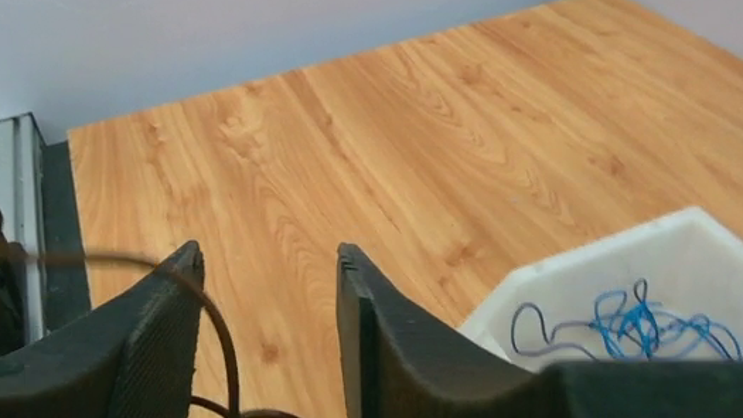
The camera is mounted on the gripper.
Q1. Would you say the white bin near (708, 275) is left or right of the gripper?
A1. right

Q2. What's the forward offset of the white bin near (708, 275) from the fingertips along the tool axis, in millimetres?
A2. 121

